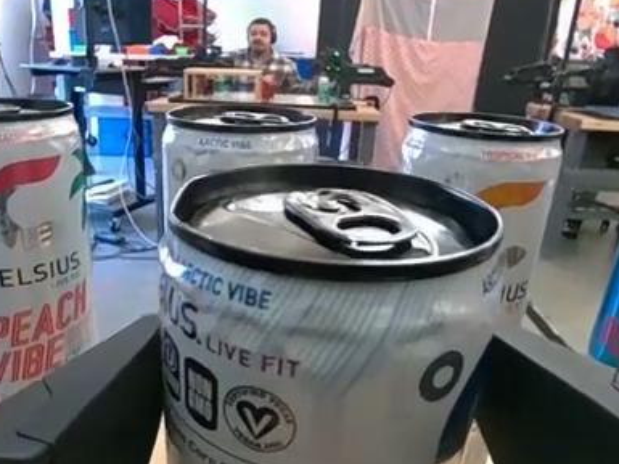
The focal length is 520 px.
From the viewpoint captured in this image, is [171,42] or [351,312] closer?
[351,312]

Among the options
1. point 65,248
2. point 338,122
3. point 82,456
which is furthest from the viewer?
point 338,122

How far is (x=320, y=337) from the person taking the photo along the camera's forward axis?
0.07 m

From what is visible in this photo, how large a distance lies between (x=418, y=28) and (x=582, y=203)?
224.9 cm

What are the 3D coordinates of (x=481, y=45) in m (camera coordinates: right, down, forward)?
(1.567, -1.710, 4.983)

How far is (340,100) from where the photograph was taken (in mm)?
3151

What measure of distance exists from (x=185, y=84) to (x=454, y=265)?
127.06 inches

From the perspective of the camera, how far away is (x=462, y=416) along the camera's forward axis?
0.08 meters

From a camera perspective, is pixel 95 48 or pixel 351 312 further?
pixel 95 48

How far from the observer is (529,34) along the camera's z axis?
4.90 meters

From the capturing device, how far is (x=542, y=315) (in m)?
2.67

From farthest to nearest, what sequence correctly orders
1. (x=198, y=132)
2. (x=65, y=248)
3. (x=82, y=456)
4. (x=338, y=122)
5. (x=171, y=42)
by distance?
(x=171, y=42), (x=338, y=122), (x=65, y=248), (x=198, y=132), (x=82, y=456)

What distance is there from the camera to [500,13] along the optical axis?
4914mm

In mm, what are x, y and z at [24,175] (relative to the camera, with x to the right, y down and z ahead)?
(-98, -20, 172)

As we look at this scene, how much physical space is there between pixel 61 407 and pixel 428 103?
5373 millimetres

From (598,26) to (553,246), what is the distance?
7.381 ft

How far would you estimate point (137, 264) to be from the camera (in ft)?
9.54

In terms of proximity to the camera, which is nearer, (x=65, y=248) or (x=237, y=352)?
(x=237, y=352)

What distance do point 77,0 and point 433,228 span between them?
137.78 inches

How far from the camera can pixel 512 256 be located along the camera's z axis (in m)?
0.19

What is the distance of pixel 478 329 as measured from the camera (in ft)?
0.25

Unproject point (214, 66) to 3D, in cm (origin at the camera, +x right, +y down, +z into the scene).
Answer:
(-59.1, -102.1, 321.1)

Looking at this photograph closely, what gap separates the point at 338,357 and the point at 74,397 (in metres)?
0.04
